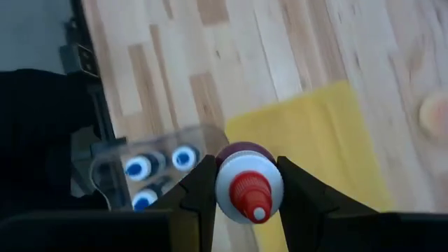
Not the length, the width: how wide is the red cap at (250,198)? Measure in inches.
~0.6 inches
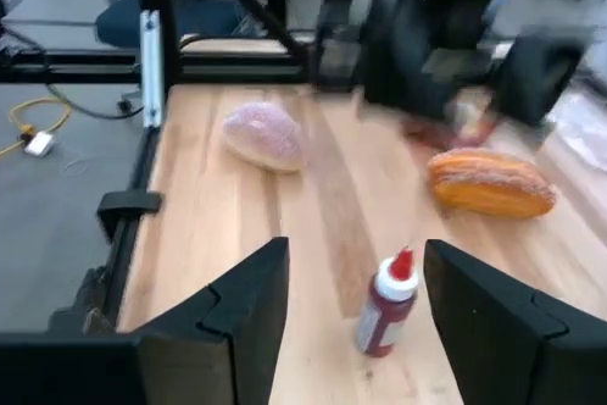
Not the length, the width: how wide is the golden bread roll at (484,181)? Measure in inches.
~2.6 inches
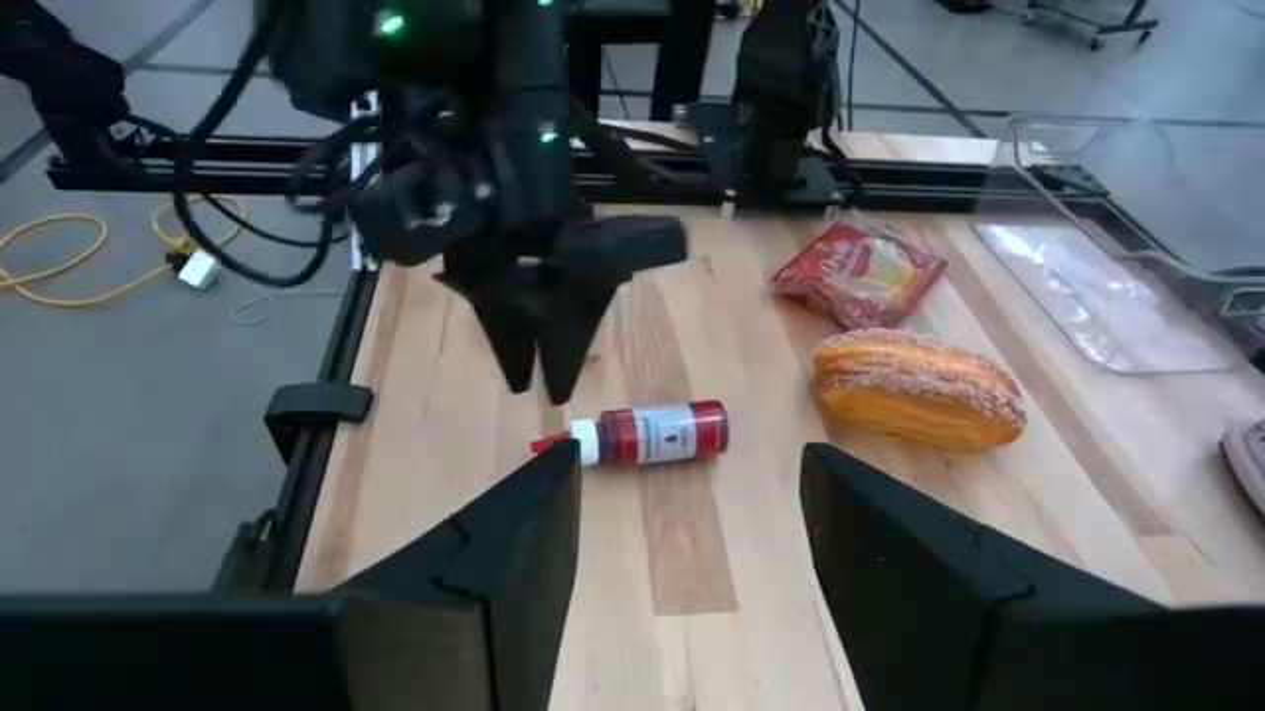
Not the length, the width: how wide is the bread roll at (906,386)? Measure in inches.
~2.6 inches
